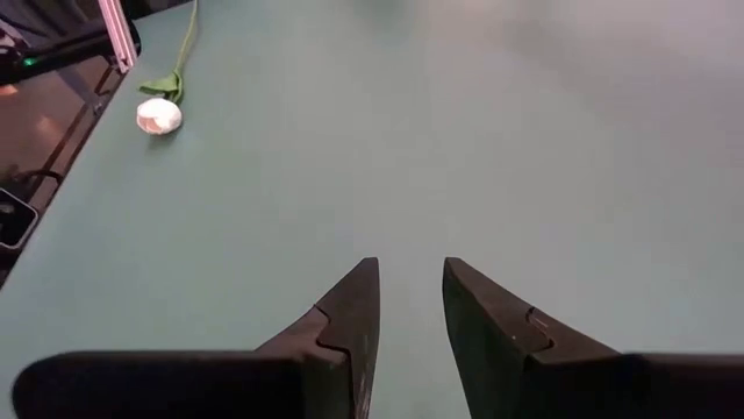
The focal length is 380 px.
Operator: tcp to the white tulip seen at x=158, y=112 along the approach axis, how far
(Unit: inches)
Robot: Looks like 10.8 in.
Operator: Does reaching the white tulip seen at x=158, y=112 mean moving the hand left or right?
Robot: Confirmed: left.
